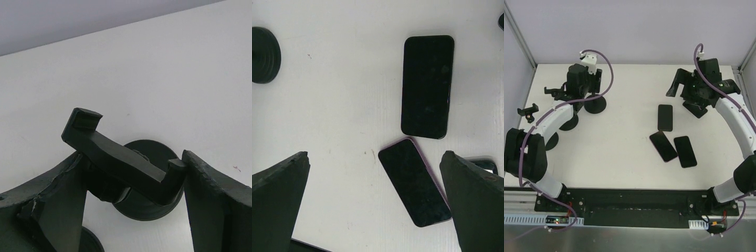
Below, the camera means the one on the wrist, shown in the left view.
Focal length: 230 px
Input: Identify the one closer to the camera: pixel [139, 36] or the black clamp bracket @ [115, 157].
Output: black clamp bracket @ [115, 157]
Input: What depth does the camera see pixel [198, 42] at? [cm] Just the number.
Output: 39.1
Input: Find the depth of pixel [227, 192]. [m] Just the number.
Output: 0.077
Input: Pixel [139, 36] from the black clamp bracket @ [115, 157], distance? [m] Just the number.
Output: 0.351
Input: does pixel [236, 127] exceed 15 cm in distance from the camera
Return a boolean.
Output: true
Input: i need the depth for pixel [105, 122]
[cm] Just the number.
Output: 37.7
